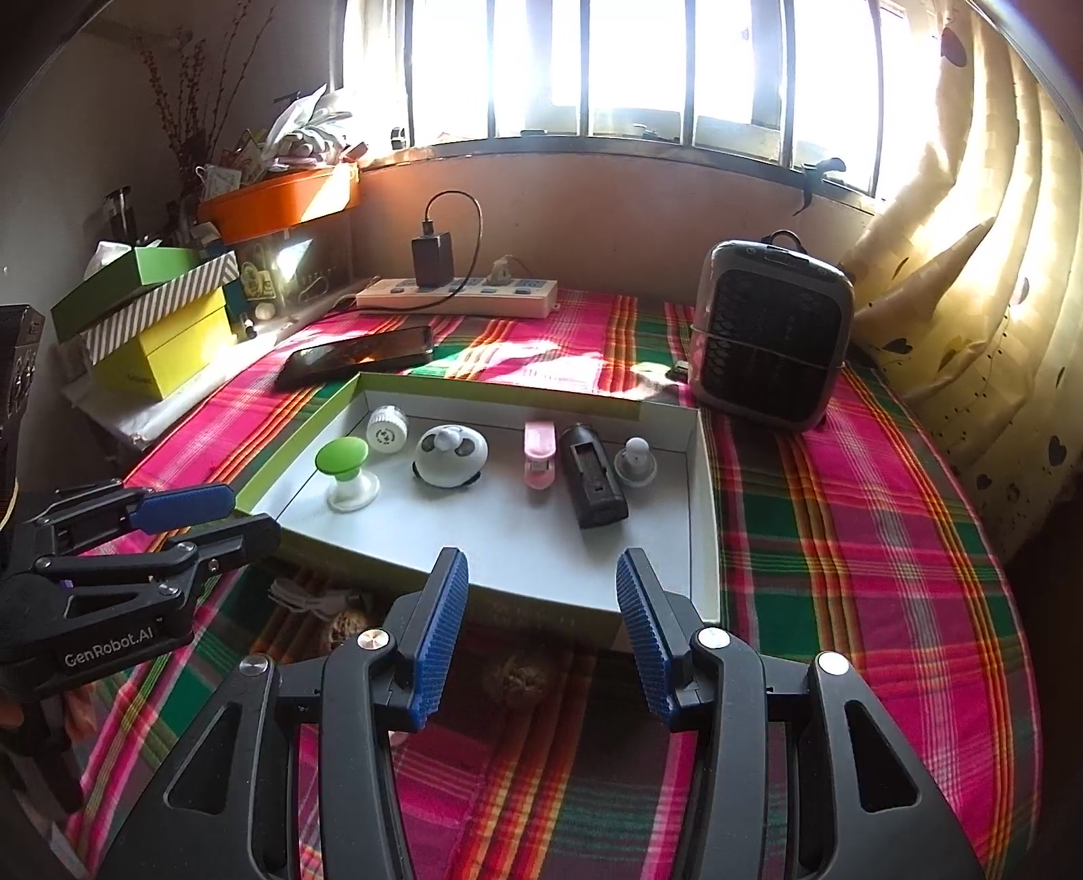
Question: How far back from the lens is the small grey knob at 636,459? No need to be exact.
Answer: 0.23 m.

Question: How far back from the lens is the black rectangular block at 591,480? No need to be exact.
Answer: 0.22 m.

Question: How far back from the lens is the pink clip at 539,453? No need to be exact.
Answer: 0.23 m.

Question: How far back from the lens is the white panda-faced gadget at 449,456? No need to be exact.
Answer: 0.24 m.

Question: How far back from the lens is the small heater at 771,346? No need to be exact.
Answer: 0.25 m.

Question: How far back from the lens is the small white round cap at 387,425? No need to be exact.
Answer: 0.25 m.

